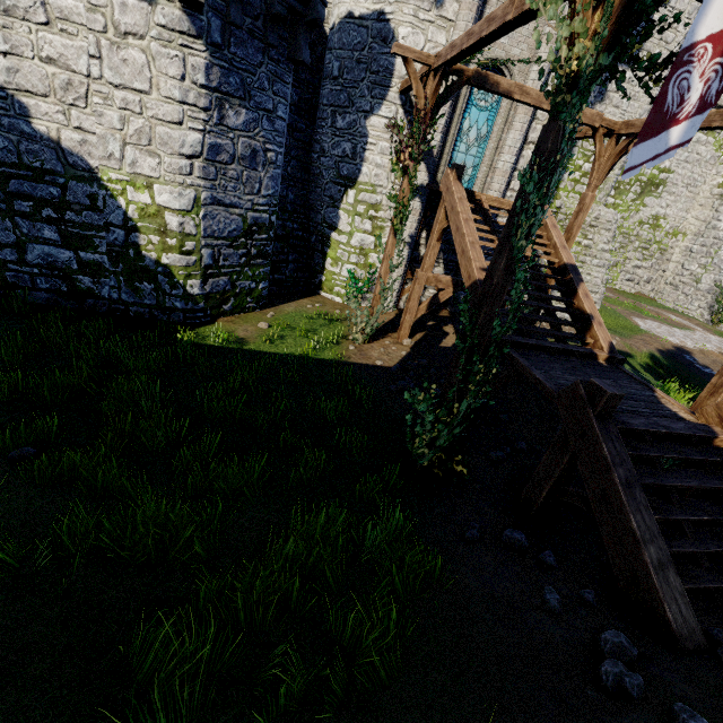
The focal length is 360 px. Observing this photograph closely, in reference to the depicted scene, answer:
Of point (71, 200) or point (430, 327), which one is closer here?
point (71, 200)

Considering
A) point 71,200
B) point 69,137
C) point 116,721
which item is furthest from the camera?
point 71,200

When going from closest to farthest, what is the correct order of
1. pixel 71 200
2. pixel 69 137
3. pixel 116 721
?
pixel 116 721 < pixel 69 137 < pixel 71 200

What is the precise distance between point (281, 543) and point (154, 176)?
29.4ft

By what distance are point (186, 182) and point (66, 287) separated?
4.36 m

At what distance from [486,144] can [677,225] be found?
1022 inches

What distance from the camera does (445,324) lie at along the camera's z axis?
14.6 meters

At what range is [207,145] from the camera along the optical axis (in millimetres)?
8828

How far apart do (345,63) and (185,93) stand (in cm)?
703

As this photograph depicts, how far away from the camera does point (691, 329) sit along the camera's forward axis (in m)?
22.8

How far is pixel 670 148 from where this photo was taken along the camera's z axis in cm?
439

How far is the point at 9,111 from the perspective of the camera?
25.5ft

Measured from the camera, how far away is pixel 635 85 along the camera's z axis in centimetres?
1611

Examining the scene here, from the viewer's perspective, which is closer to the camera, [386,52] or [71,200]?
[71,200]

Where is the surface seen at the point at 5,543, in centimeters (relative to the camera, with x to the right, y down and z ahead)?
(-373, 191, 379)

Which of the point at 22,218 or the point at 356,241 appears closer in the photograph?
the point at 22,218

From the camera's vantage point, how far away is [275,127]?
10070mm

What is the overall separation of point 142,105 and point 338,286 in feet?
27.8

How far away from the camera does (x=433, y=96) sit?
9.01 m

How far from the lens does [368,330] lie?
38.7ft

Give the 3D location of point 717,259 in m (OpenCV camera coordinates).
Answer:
(26.51, -7.61, 26.89)

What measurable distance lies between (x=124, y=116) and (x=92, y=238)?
3014 mm

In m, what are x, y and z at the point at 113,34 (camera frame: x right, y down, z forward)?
(-5.11, -6.74, 7.45)
